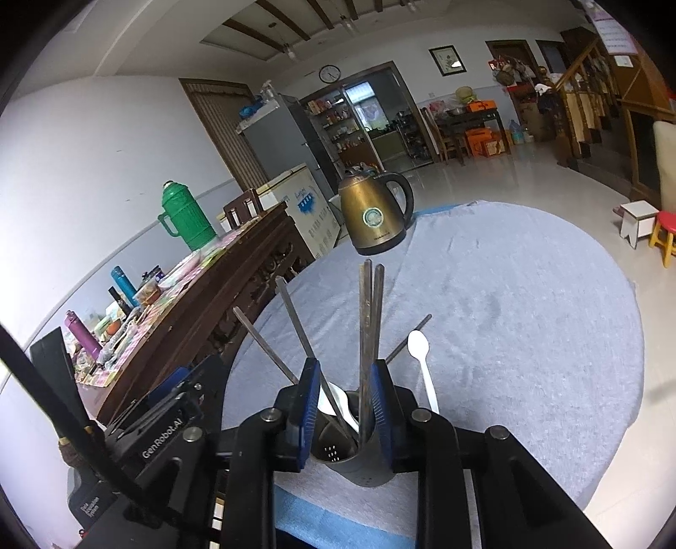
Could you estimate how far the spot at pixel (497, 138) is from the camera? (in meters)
2.931 meters.
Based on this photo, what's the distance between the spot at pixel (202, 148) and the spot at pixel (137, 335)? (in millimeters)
2251 millimeters.
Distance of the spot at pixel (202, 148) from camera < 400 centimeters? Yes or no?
Yes.
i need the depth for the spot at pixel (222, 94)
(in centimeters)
225.9 centimeters.
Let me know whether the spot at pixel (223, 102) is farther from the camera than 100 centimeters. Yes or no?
Yes.
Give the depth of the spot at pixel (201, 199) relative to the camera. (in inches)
72.5 inches.
